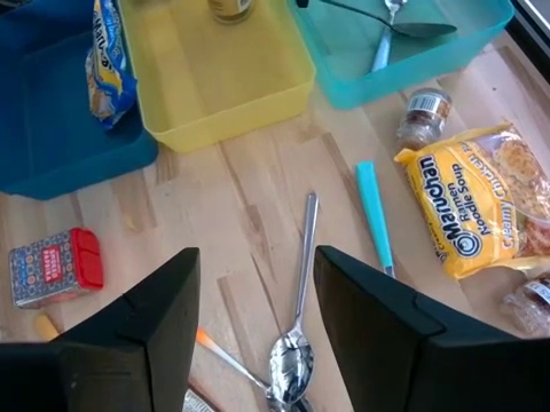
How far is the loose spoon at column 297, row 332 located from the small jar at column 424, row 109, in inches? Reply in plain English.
Between the loose spoon at column 297, row 332 and the small jar at column 424, row 109, the distance is 10.0in.
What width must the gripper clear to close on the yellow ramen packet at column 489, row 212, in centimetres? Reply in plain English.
A grasp on the yellow ramen packet at column 489, row 212 requires a jaw opening of about 10.9cm.
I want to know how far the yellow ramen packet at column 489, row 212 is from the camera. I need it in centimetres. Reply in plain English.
The camera is separated from the yellow ramen packet at column 489, row 212 by 32.6cm.
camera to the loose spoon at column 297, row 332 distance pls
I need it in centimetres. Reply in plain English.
In this image, the depth of the loose spoon at column 297, row 332 is roughly 35.7cm.
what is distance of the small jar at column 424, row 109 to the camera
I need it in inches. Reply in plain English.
Along the camera's viewing axis, the small jar at column 424, row 109 is 14.5in out.
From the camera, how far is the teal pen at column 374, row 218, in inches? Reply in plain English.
Along the camera's viewing axis, the teal pen at column 374, row 218 is 14.7in out.
